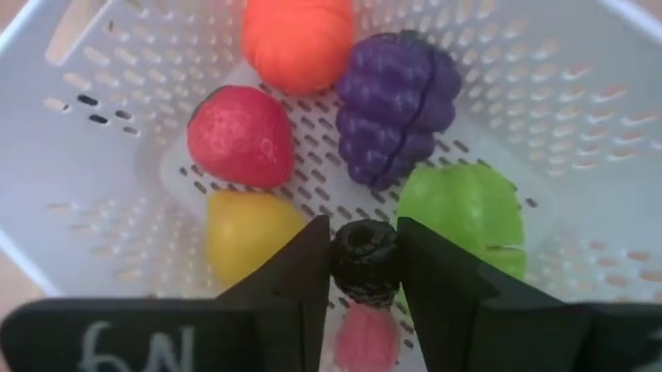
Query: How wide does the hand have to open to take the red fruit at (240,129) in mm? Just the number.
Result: 42
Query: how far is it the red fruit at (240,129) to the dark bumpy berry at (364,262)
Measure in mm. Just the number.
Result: 73
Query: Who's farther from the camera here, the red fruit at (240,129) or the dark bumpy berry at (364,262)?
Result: red fruit
